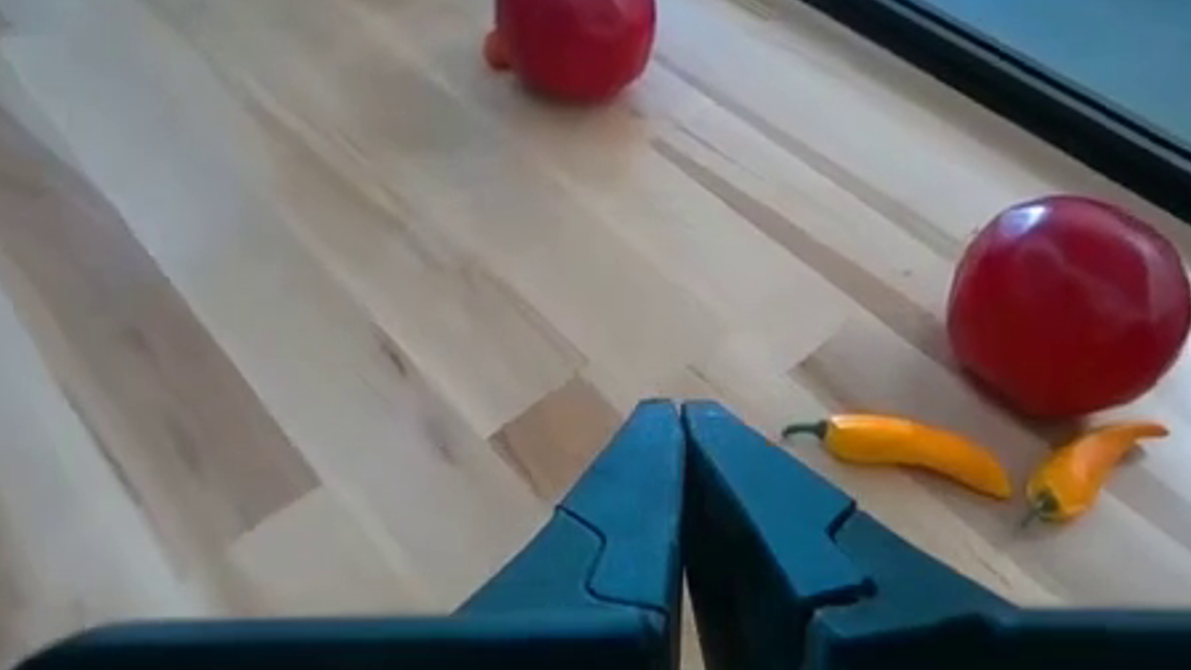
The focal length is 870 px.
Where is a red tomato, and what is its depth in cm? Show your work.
Pixel: (1070, 291)
Endpoints: (1071, 198), (1071, 416)
Apparent span = 416 − 198 = 218 px
Real span ≈ 6.7 cm
Depth = focal length × real span ÷ apparent span = 870 × 6.7 ÷ 218 = 26.7 cm
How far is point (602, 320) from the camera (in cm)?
29.3
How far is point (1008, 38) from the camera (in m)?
2.014
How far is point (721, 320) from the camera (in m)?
0.297
